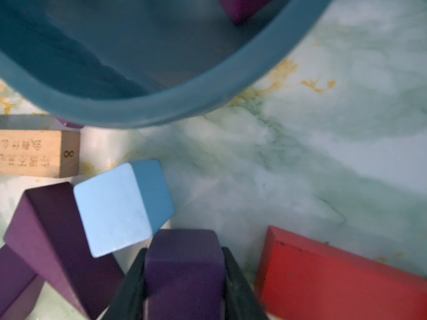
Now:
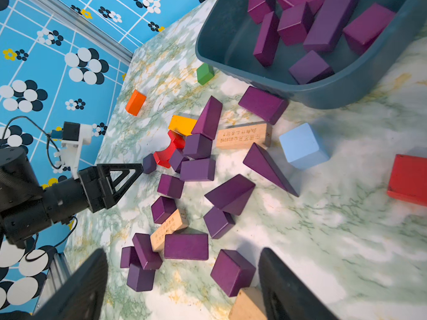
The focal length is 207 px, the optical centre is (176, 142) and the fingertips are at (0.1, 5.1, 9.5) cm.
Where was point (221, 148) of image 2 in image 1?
out of view
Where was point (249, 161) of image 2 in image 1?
[18, 242]
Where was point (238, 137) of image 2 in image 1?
[5, 155]
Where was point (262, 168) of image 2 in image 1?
[43, 266]
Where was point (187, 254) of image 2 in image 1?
out of view
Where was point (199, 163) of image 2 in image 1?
out of view
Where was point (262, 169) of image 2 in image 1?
[43, 268]
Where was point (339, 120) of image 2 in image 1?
[190, 137]
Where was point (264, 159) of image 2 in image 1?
[50, 243]
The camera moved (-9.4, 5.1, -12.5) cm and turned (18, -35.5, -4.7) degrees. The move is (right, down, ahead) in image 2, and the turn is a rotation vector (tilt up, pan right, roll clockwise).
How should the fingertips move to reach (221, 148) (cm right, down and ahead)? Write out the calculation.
Match in image 1: out of view, so can't triangulate
Depth ≈ 29.4 cm
Right of the camera = (x - centre x) × depth / focal length = (221 - 176) × 29.4 / 207 = 6.4 cm
Down from the camera = (y - centre y) × depth / focal length = (148 - 142) × 29.4 / 207 = 0.9 cm
From the fingertips = (right, down, depth) - fingertips = (6.4, 0.9, 29.4) - (0.1, 5.1, 9.5) = (6.3, -4.2, 19.9) cm
Between the fingers? no
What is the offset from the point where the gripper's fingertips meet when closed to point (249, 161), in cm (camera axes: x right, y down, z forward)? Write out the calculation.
Match in image 1: (18, 242)
Lens distortion: small
With the camera's turn undone = (18, 242) rotated by (-18, 35.5, 4.7) degrees = (149, 292)
Shift in y = 292 - 161 = 131 px
Pixels from centre = 292 - 142 = 150 px
Depth = (focal length × move down - pixels from centre × move ahead) / shift = (207 × 5.1 - 150 × (-12.5)) / 131 = (1055.7 - (-1875)) / 131 = 2930.7 / 131 = 22.4 cm
Right of the camera = (x - centre x) × depth / focal length = (249 - 176) × 22.4 / 207 = 7.9 cm
Down from the camera = (y - centre y) × depth / focal length = (161 - 142) × 22.4 / 207 = 2.1 cm
From the fingertips = (right, down, depth) - fingertips = (7.9, 2.1, 22.4) - (0.1, 5.1, 9.5) = (7.8, -3.0, 12.9) cm
Between the fingers? no
